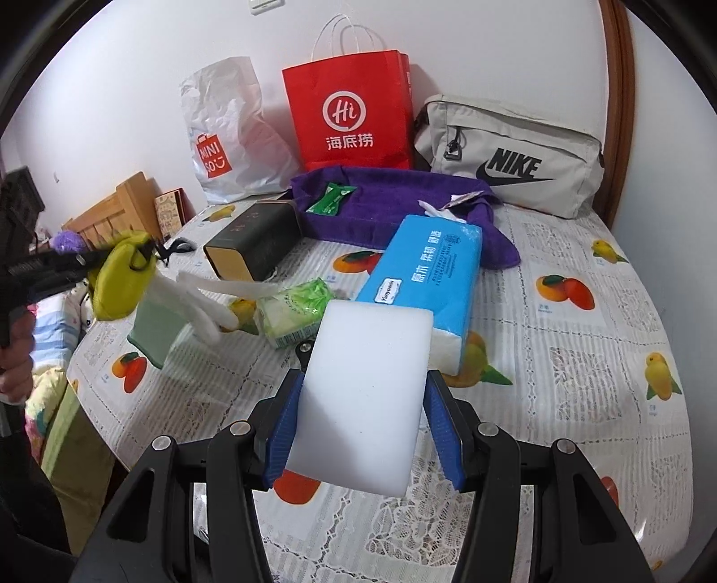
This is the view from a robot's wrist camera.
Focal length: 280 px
closer one (the spot at pixel <240, 455>, the spot at pixel <567, 169>) ... The spot at pixel <240, 455>.
closer: the spot at pixel <191, 172> or the spot at pixel <254, 233> ... The spot at pixel <254, 233>.
the spot at pixel <559, 197> depth ... 0.365 m.
the spot at pixel <567, 169> / the spot at pixel <254, 233> distance ... 0.501 m.
measured distance the spot at pixel <240, 455> to the spot at pixel <559, 197> ... 0.533 m.
3D distance between the spot at pixel <191, 172> and the spot at pixel <482, 161> ... 0.859 m.
